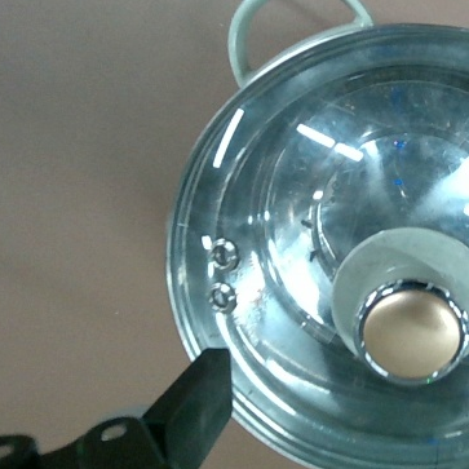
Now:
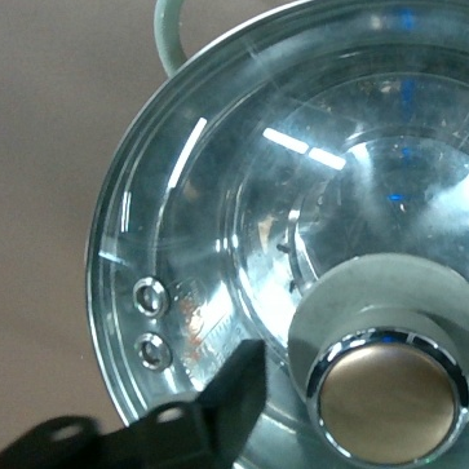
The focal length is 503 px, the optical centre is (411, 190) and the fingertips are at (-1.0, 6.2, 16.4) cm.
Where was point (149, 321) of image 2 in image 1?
[219, 273]
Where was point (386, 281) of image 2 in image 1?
[410, 247]
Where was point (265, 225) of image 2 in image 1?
[292, 204]
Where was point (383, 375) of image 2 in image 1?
[410, 312]
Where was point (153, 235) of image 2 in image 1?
[215, 209]
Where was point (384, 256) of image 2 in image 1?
[409, 229]
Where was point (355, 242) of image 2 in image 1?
[368, 220]
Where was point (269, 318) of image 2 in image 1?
[291, 282]
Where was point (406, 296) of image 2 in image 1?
[425, 259]
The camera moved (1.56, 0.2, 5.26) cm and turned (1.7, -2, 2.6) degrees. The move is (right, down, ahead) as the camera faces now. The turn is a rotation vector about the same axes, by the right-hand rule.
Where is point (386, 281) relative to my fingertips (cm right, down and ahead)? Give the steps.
In image 1: (410, 247)
Lens distortion: small
Corrected for the turn = (410, 247) rotated by (-1.7, 2, -2.6) degrees = (431, 262)
Disparity in x = 431 − 386 = 45 px
Pixels from centre = 431 − 411 = 20 px
Depth = (focal length × move right − pixels from centre × move ahead) / disparity = (503 × 1.56 − 20 × 5.26) / 45 = (784.68 − 105.2) / 45 = 679.48 / 45 = 15.1 cm
Right of the camera = (x − centre x) × depth / focal length = (386 − 411) × 15.1 / 503 = -0.8 cm
Down from the camera = (y − centre y) × depth / focal length = (281 − 190) × 15.1 / 503 = 2.7 cm
From the fingertips = (right, down, depth) − fingertips = (-0.8, 2.7, 15.1) − (-1.0, 6.2, 16.4) = (0.2, -3.5, -1.3) cm
If I closed now, would that point be between the fingertips? no
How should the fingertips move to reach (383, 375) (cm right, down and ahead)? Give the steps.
In image 1: (410, 312)
Lens distortion: small
Corrected for the turn = (410, 312) rotated by (-1.7, 2, -2.6) degrees = (434, 328)
Disparity in x = 434 − 383 = 51 px
Pixels from centre = 434 − 411 = 23 px
Depth = (focal length × move right − pixels from centre × move ahead) / disparity = (503 × 1.56 − 23 × 5.26) / 51 = (784.68 − 120.98) / 51 = 663.7 / 51 = 13.0 cm
Right of the camera = (x − centre x) × depth / focal length = (383 − 411) × 13.0 / 503 = -0.7 cm
Down from the camera = (y − centre y) × depth / focal length = (375 − 190) × 13.0 / 503 = 4.8 cm
From the fingertips = (right, down, depth) − fingertips = (-0.7, 4.8, 13.0) − (-1.0, 6.2, 16.4) = (0.3, -1.4, -3.4) cm
If I closed now, would that point be between the fingertips? maybe
